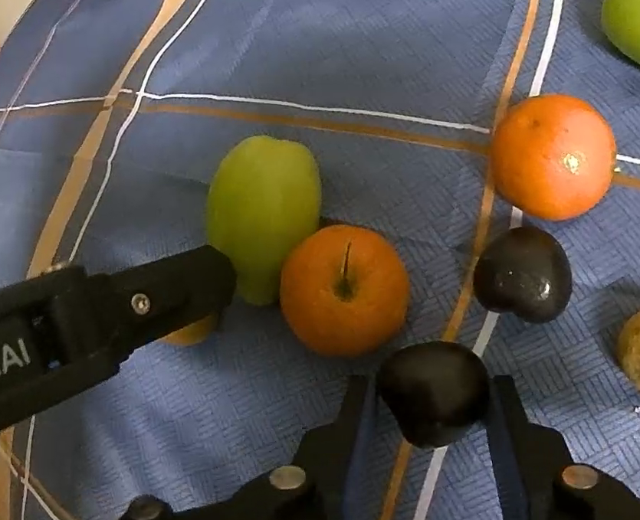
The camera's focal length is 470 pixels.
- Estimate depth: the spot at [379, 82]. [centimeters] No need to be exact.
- 17 centimeters
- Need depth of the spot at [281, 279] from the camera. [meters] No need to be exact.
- 0.13 meters
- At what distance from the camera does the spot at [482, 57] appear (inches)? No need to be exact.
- 6 inches
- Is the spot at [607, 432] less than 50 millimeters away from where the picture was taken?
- no
